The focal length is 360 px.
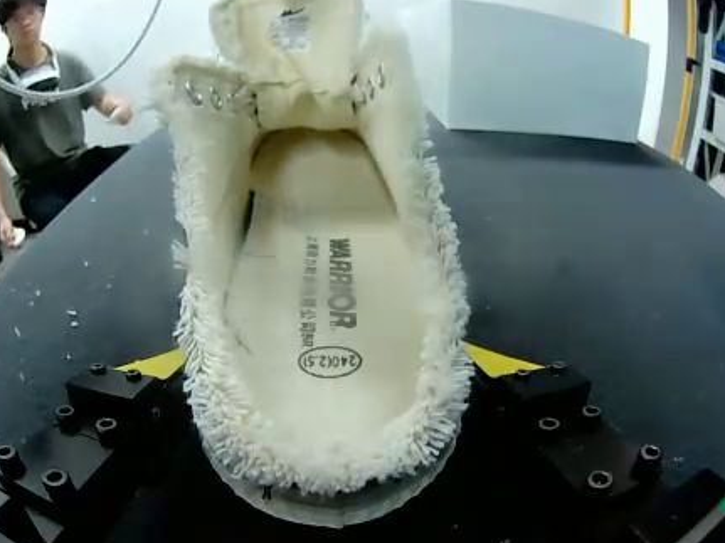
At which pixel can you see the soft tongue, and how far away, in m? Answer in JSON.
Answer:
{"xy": [291, 27], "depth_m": 0.140}

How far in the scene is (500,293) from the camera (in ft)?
0.499

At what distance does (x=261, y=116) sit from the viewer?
6.50 inches

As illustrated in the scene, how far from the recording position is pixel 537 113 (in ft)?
1.101

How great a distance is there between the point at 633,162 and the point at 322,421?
0.407m

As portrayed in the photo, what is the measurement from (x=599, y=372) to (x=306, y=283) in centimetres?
11.9

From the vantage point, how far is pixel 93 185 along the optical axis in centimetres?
25.7

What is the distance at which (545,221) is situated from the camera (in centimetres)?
20.0

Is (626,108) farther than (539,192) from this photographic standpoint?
Yes

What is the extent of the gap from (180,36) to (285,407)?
5.274 feet

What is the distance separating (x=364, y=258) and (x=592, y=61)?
38.3cm

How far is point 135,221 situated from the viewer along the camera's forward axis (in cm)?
20.1

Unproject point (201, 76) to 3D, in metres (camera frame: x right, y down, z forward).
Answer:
(-0.062, -0.075, 0.113)

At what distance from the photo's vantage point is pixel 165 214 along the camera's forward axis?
0.681 ft

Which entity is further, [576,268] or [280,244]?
[576,268]

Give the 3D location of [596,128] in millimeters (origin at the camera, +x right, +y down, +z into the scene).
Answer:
(294, -163, 344)

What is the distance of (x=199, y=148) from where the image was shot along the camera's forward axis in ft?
0.317
